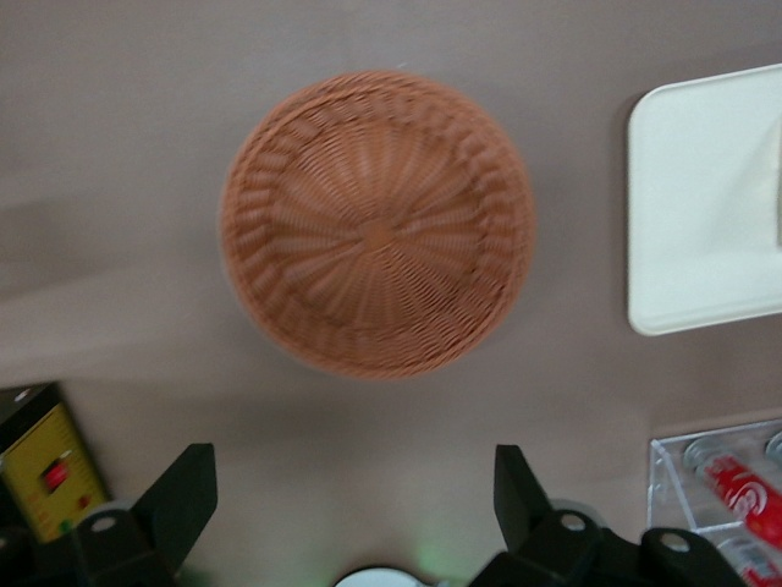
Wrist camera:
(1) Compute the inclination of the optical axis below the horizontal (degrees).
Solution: 70°
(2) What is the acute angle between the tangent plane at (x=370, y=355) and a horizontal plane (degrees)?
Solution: 62°
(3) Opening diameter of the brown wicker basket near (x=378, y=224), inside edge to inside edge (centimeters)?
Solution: 27.3 cm
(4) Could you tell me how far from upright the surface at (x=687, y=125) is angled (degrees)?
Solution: 89°
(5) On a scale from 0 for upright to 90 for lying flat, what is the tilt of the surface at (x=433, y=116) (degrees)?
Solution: 25°
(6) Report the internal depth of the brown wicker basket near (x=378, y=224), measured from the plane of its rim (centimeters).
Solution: 4.8 cm
